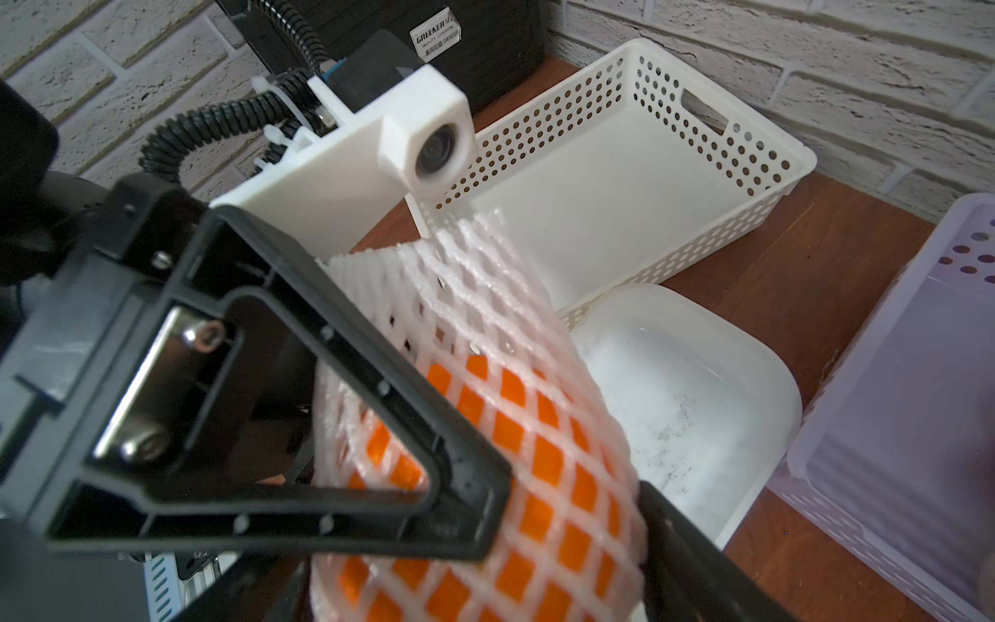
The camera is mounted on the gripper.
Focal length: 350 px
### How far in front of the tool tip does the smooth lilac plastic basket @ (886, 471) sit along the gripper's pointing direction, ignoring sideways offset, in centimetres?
12.3 cm

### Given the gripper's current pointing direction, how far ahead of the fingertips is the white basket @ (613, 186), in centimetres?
38.9 cm

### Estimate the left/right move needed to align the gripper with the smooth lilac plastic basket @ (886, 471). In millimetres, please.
right by 305 mm

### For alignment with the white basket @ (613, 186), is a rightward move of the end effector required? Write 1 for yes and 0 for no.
1

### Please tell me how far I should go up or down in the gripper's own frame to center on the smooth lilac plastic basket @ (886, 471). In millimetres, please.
down by 134 mm

